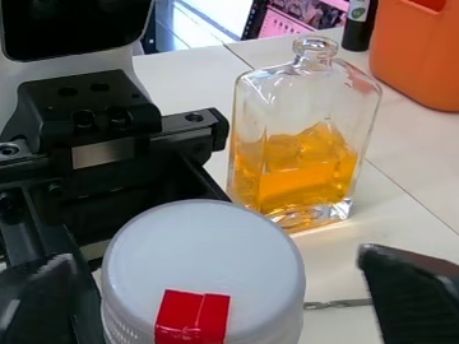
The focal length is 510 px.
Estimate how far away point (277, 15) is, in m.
1.069
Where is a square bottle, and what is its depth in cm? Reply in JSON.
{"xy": [297, 157], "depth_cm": 35.3}
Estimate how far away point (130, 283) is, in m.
0.081
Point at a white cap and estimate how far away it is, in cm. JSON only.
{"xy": [203, 261], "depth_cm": 8.5}
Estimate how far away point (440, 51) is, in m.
0.509
